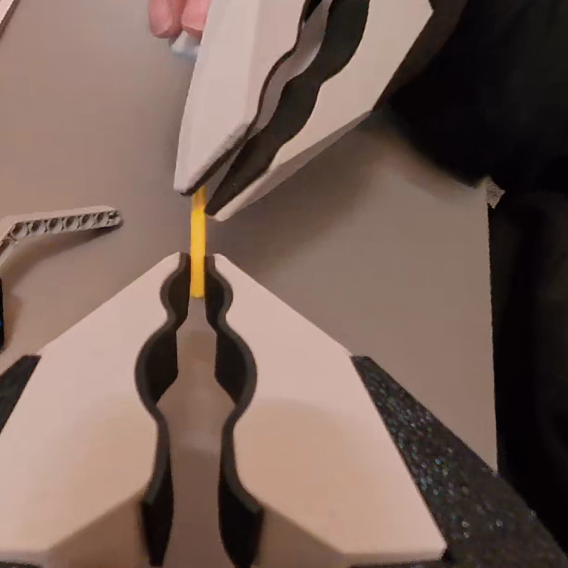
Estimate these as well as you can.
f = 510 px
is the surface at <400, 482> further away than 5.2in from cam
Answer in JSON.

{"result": false}

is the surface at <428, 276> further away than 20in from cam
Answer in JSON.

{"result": false}

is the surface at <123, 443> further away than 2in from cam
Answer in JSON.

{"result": true}

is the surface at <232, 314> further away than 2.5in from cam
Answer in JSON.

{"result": true}

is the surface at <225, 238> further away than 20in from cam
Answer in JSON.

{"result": false}

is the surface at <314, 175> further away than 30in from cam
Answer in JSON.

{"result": false}

